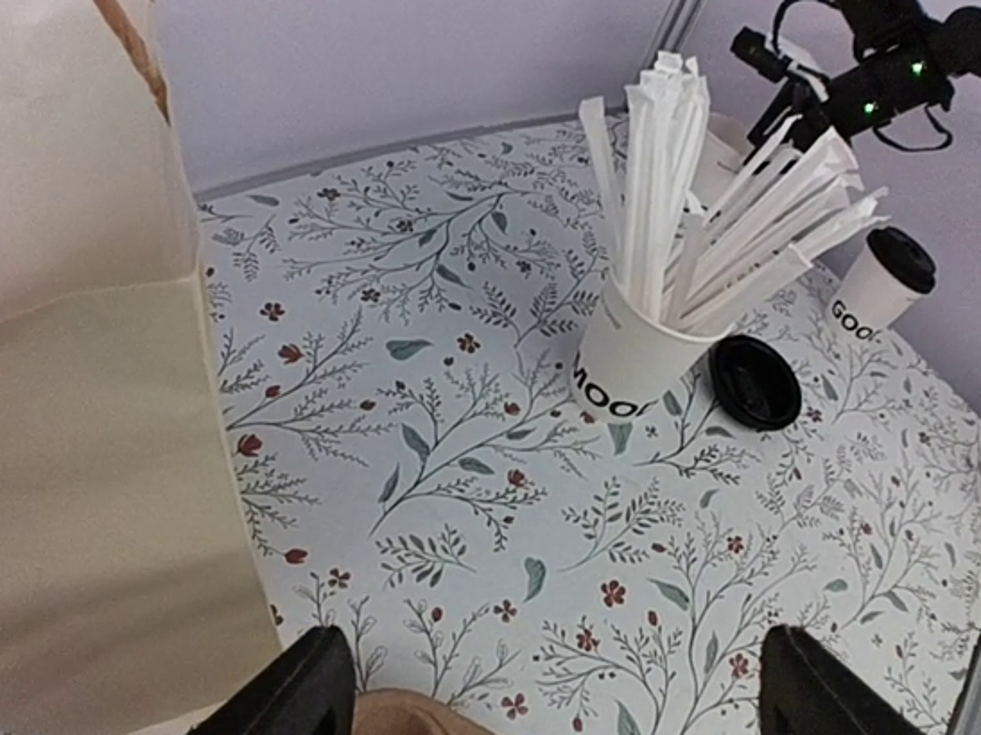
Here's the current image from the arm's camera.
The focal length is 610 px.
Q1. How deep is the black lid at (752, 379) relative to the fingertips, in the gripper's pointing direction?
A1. About 388 millimetres.

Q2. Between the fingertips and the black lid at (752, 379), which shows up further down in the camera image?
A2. The fingertips.

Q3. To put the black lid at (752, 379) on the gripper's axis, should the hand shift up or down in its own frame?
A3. Down.

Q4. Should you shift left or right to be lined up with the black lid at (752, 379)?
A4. Right.

